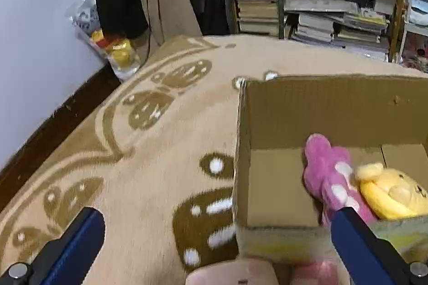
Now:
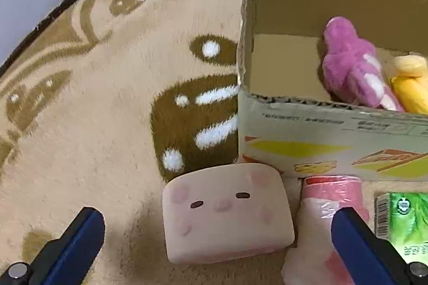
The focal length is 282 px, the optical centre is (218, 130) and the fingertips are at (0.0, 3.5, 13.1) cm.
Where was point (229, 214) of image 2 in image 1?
out of view
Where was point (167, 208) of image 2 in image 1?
out of view
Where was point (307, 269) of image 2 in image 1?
out of view
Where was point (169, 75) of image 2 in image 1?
[184, 189]
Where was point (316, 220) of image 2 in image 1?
out of view
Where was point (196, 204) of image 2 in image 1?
out of view
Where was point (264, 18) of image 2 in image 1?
[258, 140]
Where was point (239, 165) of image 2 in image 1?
[240, 262]
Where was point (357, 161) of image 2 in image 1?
[328, 251]
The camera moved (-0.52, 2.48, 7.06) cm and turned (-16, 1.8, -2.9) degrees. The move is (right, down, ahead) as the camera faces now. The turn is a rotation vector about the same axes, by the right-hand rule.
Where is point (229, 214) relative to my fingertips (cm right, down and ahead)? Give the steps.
In image 1: out of view, so can't triangulate
Estimated depth ~ 14.5 cm
Right of the camera ~ 0.6 cm
Down from the camera ~ 4.5 cm
From the fingertips = (right, down, depth) - fingertips = (0.6, 4.5, 14.5) - (0.0, 3.5, 13.1) = (0.6, 1.0, 1.4) cm
Between the fingers? maybe
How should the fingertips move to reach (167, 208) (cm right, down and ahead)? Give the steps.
In image 1: out of view, so can't triangulate
Estimated depth ~ 16.1 cm
Right of the camera ~ -3.0 cm
Down from the camera ~ 4.6 cm
From the fingertips = (right, down, depth) - fingertips = (-3.0, 4.6, 16.1) - (0.0, 3.5, 13.1) = (-3.0, 1.1, 3.0) cm
Between the fingers? no
